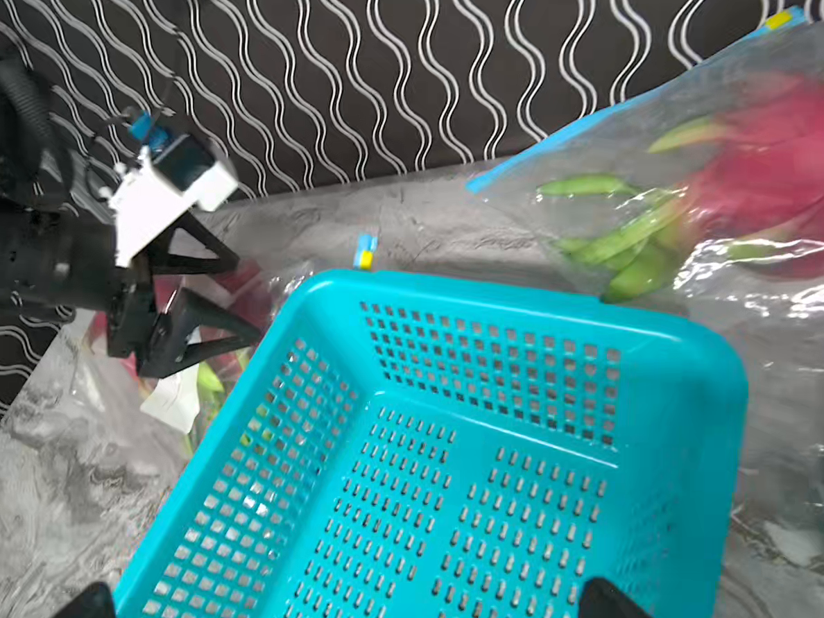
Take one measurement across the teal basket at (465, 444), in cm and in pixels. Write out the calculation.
True size ≈ 28.3 cm
Edges: (163, 509), (716, 581)
Size in the image = sqrt((716 - 163)^2 + (581 - 509)^2) = 558 px
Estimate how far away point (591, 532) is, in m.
0.28
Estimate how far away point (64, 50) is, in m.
0.60
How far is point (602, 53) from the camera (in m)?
0.40
